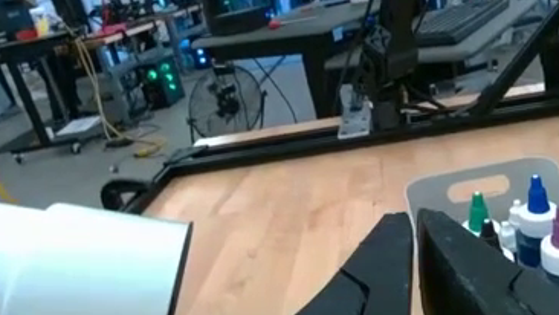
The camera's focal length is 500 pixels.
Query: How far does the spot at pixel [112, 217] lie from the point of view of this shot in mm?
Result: 368mm.
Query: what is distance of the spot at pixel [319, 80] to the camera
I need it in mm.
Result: 1184mm.
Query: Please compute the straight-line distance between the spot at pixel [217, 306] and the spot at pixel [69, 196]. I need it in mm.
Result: 3143mm.
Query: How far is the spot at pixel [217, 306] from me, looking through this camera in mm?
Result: 495mm.
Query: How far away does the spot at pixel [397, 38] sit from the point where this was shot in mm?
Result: 686mm.
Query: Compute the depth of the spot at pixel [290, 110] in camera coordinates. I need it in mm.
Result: 3320mm.
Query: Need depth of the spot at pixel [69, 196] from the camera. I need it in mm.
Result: 3381mm.
